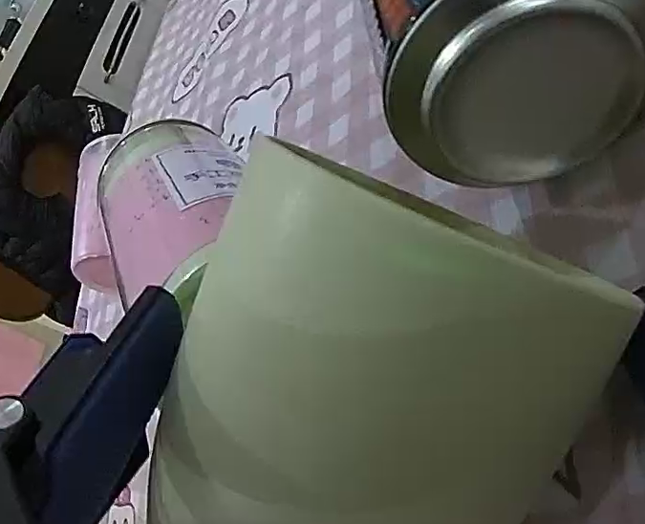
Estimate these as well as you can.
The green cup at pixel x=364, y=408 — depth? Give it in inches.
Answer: The depth is 3.2 in.
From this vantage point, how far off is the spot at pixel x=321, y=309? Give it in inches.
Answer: Approximately 3.2 in.
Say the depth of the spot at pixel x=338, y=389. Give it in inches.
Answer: About 3.2 in from the camera.
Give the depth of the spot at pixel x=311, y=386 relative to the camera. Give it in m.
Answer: 0.083 m from the camera.
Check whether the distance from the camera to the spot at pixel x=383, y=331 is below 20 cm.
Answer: Yes.
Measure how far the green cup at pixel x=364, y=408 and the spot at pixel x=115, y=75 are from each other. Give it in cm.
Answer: 142.7 cm or so.
